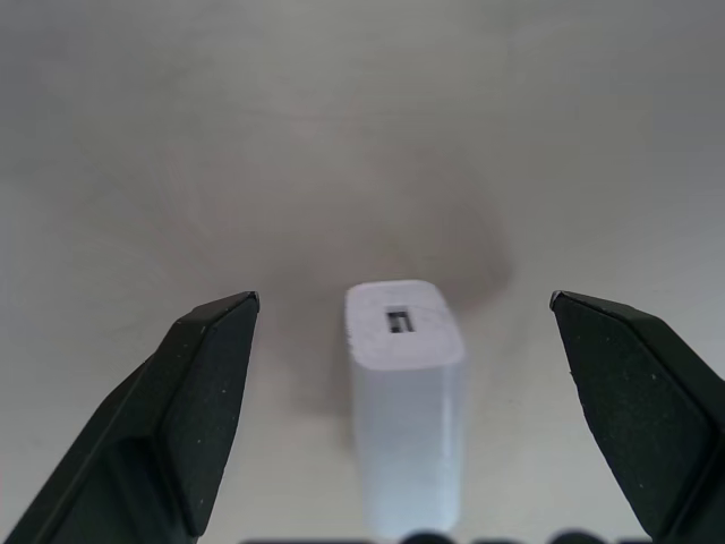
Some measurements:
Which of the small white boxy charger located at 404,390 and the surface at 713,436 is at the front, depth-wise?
Pretty sure it's the surface at 713,436.
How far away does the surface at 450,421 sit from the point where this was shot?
It's roughly 9.4 cm from the lens.
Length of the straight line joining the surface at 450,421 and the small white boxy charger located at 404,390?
Best guess: 1.3 cm.
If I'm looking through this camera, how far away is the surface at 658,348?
7.0 cm from the camera.
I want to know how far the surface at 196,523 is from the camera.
Looks like 6.8 cm.
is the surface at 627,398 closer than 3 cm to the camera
No.
